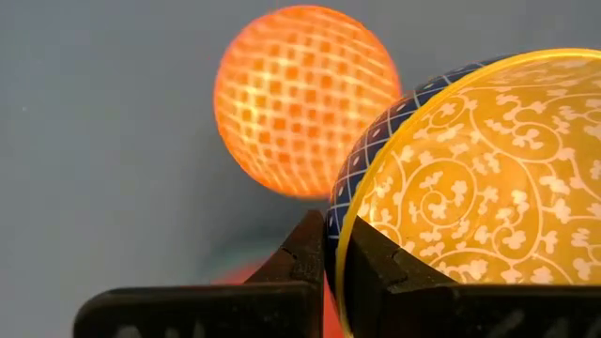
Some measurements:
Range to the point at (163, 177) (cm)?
25.0
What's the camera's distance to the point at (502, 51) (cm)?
33.0
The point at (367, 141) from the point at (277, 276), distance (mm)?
48
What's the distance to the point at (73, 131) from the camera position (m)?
0.230
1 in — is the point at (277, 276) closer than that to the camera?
no
